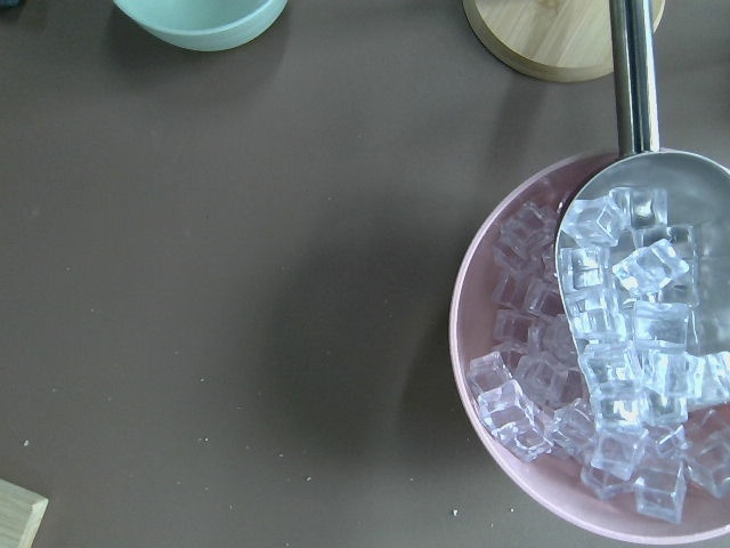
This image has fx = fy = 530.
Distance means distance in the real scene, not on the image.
Q: Pixel (32, 385) is how far from pixel (334, 35)?
A: 0.327 metres.
Q: How far off is pixel (446, 140) from whoever took this picture?
A: 0.381 metres.
Q: please estimate depth for pixel (37, 508)
A: 0.339 metres.
Q: If I'm looking through this camera, how far away is pixel (656, 379)?
A: 0.267 metres.
Q: What distance separates pixel (334, 35) from the camera?
A: 0.393 metres.
Q: Need depth of pixel (32, 385) from the camera.
A: 0.358 metres.
Q: how far is it pixel (178, 443) to pixel (37, 508)
A: 0.096 metres.
Q: Quick one: depth of pixel (600, 114)?
A: 0.383 metres.
